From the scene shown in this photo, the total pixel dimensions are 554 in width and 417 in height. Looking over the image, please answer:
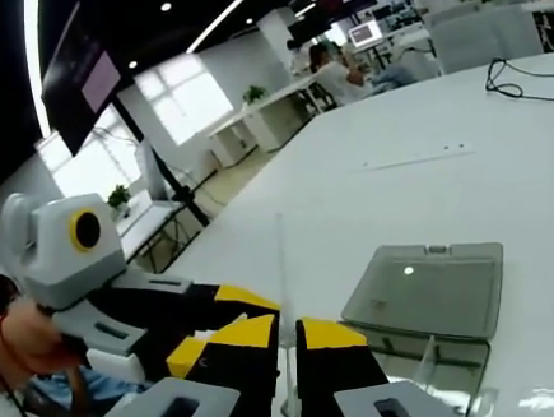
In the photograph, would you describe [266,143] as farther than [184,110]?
No

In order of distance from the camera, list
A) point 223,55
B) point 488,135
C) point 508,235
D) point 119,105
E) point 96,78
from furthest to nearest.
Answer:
point 223,55, point 119,105, point 96,78, point 488,135, point 508,235

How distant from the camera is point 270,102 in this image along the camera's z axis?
12.084ft

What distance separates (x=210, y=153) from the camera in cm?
532.8

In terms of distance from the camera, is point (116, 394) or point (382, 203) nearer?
point (382, 203)

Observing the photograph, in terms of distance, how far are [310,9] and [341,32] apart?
1.210 m

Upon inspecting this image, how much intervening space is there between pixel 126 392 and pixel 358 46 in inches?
122.32

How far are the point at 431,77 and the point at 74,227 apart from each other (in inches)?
98.10

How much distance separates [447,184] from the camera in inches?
14.90

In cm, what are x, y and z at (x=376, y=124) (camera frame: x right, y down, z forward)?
(30.1, -25.5, 75.2)

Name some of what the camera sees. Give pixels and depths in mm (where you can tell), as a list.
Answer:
- upright clear divider [285,302]
- open box [428,292]: 242 mm

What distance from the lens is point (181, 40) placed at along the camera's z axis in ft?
14.857

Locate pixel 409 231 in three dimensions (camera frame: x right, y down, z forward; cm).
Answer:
(19.1, 3.5, 35.6)

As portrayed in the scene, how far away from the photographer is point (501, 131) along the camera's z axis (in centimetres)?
37.5

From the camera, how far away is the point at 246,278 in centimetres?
49.6

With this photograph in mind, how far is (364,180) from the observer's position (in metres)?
0.541

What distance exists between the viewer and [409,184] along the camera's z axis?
44.1cm

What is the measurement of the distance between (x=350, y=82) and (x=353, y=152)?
4.622 feet
